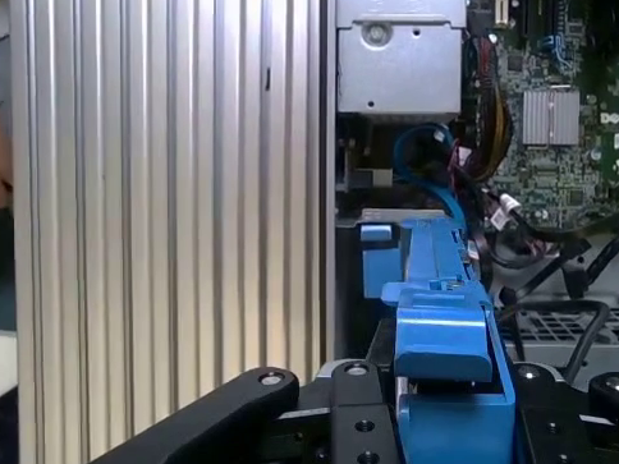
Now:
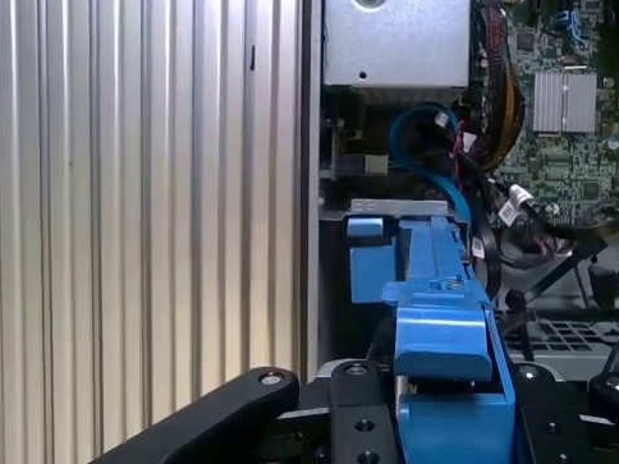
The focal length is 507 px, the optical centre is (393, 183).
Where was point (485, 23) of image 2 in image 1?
[477, 51]
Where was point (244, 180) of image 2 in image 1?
[262, 190]
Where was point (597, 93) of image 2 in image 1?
[581, 109]
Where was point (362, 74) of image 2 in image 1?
[370, 103]
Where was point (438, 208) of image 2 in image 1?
[436, 216]
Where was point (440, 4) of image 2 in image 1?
[436, 43]
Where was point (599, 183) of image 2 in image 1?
[583, 190]
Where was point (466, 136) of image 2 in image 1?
[461, 150]
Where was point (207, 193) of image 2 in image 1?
[228, 202]
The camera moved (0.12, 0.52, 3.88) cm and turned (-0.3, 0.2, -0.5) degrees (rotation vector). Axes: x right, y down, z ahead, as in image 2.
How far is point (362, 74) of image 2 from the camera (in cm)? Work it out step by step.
In image 1: (370, 103)
Lens distortion: small
Corrected for the turn = (370, 103) rotated by (0.3, -0.2, 0.5) degrees = (369, 100)
Disparity in y = 100 − 74 = 26 px
Pixels from centre = 100 − 183 = -83 px
Depth = (focal length × move down − pixels from centre × move ahead) / disparity = (507 × 0.52 − (-83) × 3.88) / 26 = (263.64 − (-322.04)) / 26 = 585.68 / 26 = 22.5 cm
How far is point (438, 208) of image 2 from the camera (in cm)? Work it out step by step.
In image 1: (436, 216)
Lens distortion: small
Corrected for the turn = (436, 216) rotated by (0.3, -0.2, 0.5) degrees = (434, 214)
Disparity in y = 214 − 208 = 6 px, too small to triangulate
Depth ≈ 23.5 cm
